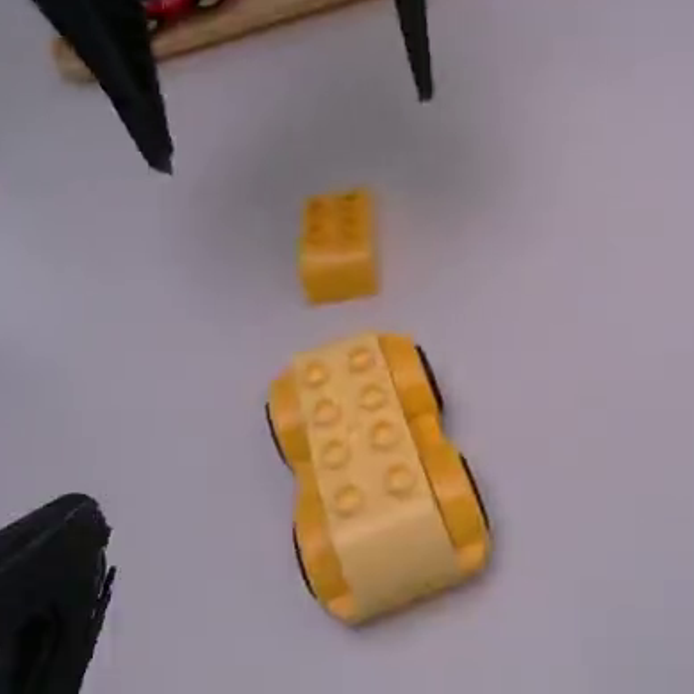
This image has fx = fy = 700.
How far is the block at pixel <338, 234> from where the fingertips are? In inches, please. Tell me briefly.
Roughly 8.9 inches.

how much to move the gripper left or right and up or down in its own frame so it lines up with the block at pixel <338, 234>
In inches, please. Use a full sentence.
It's 1.8 inches to the left and 1.8 inches down in the gripper's frame.

